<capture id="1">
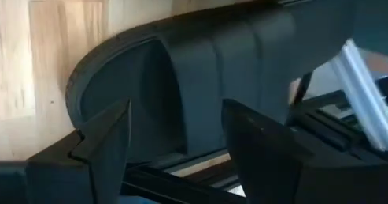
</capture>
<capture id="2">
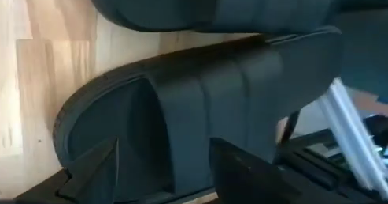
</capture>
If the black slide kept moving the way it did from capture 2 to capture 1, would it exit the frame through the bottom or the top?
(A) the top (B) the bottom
A
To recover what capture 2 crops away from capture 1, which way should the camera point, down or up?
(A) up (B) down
B
